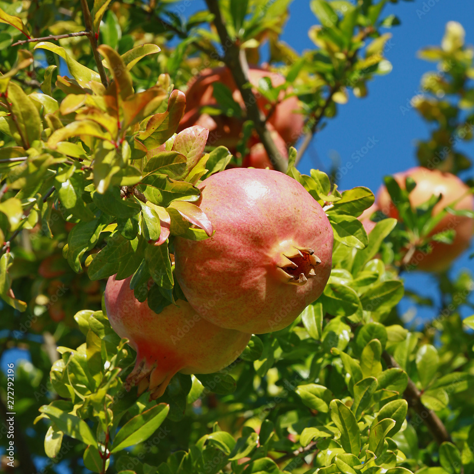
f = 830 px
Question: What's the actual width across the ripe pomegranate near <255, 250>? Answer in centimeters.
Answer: approximately 8.8 centimeters

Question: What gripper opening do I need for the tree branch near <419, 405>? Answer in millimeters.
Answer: approximately 8 millimeters

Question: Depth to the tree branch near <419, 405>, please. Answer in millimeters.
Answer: approximately 617 millimeters

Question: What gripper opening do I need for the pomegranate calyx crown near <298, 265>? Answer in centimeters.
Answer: approximately 2.1 centimeters

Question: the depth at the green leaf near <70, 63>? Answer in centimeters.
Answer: approximately 46.2 centimeters

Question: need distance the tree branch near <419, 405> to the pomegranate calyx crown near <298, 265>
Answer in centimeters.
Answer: approximately 22.4 centimeters

